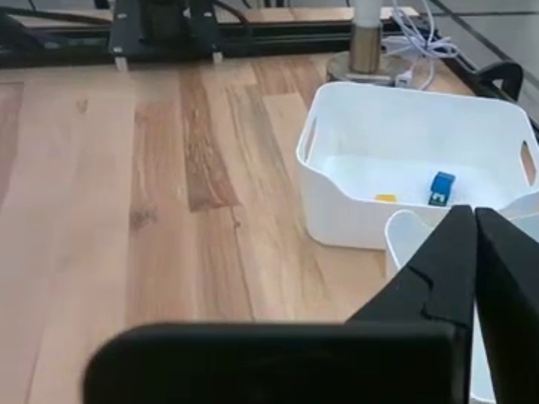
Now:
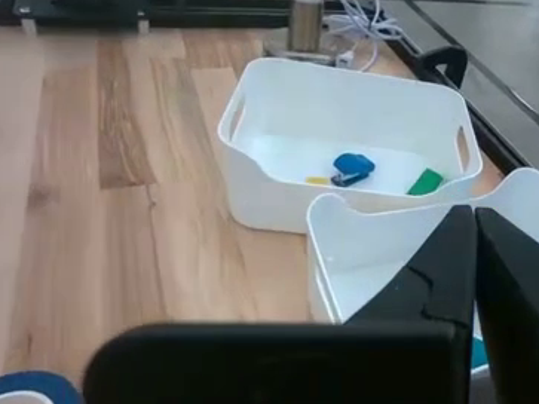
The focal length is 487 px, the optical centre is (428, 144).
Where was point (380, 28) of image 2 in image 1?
[436, 47]
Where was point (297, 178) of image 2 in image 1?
[369, 196]
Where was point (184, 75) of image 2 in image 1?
[257, 101]
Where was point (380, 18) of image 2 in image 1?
[435, 37]
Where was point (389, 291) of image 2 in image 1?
on the gripper
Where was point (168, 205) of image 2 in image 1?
[251, 225]
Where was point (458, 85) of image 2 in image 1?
[515, 99]
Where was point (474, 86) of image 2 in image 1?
[526, 99]
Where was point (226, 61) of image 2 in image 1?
[293, 87]
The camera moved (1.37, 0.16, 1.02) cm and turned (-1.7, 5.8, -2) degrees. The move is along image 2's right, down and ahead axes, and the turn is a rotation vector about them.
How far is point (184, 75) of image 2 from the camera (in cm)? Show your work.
Match in image 1: (257, 101)
Lens distortion: small
With the camera's turn undone = (257, 101) rotated by (1.7, -5.8, 2) degrees = (201, 77)
Parallax in x = 201 - 184 = 17 px
Pixels from centre = 201 - 428 = -227 px
Depth = (focal length * move right - pixels from centre * move ahead) / parallax = (487 * 1.37 - (-227) * 1.02) / 17 = (667.19 - (-231.54)) / 17 = 898.73 / 17 = 52.9 cm
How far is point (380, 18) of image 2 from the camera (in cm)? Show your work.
Match in image 1: (435, 37)
Lens distortion: small
With the camera's turn undone = (435, 37) rotated by (1.7, -5.8, 2) degrees = (390, 21)
Parallax in x = 390 - 380 = 10 px
Pixels from centre = 390 - 428 = -38 px
Depth = (focal length * move right - pixels from centre * move ahead) / parallax = (487 * 1.37 - (-38) * 1.02) / 10 = (667.19 - (-38.76)) / 10 = 705.95 / 10 = 70.6 cm
